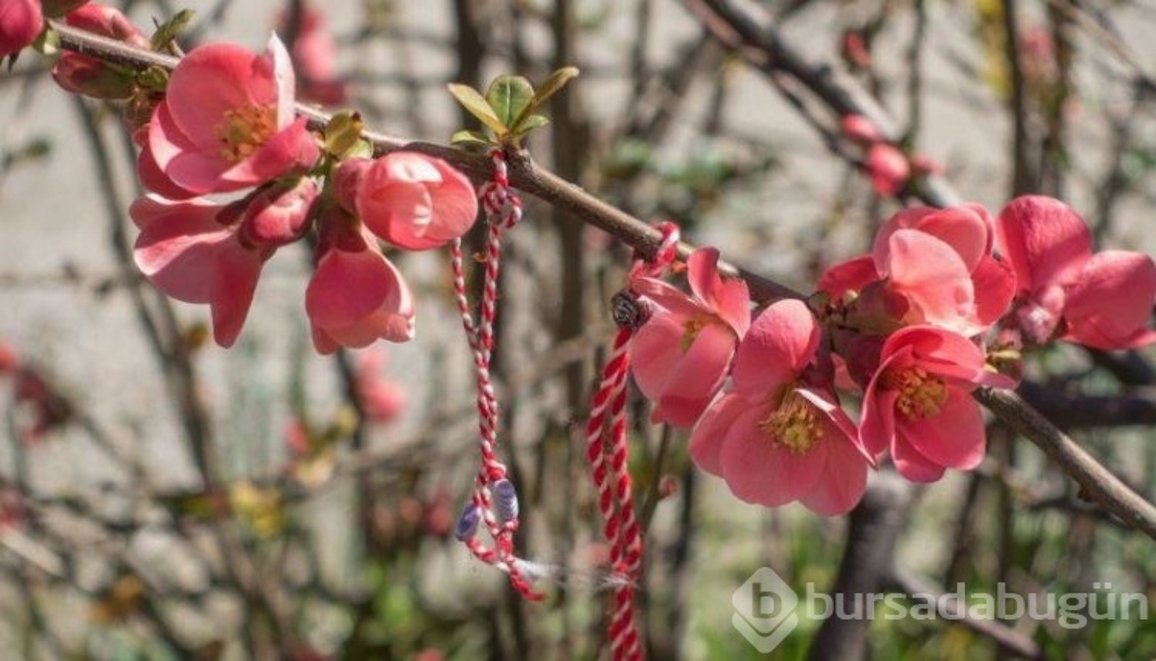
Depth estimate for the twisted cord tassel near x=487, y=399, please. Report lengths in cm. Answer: 45.1 cm
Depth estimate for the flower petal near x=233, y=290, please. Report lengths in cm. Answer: 42.9 cm
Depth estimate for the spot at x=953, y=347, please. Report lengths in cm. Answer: 41.9 cm
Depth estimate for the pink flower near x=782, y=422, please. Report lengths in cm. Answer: 44.1 cm
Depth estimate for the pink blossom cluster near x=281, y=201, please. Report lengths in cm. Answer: 41.1 cm
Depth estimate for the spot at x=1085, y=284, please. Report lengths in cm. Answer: 47.0 cm
